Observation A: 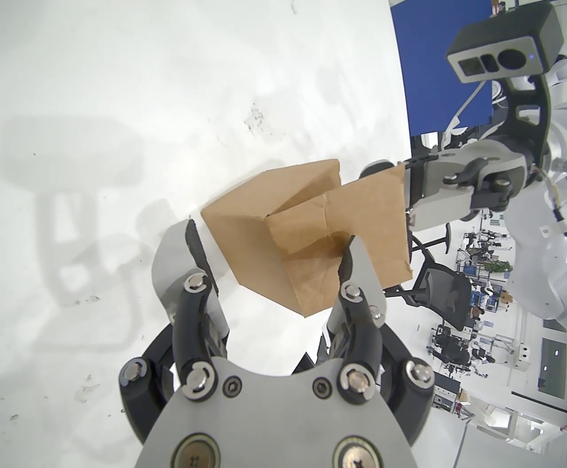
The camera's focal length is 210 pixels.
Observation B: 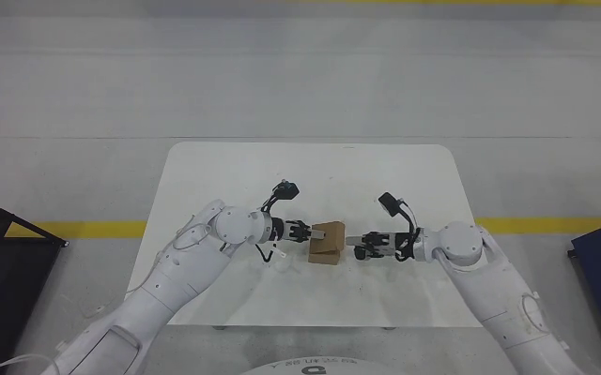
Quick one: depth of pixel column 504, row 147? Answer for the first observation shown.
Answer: 16.4 cm
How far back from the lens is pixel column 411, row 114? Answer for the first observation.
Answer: 44.7 cm
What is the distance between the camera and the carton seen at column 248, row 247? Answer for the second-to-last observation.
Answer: 14.6 cm
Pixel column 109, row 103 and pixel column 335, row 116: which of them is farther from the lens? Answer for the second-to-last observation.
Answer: Pixel column 335, row 116
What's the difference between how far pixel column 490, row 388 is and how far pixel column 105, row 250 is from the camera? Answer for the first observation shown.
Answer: 410.2 cm
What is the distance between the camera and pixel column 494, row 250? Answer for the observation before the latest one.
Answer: 550.9 cm
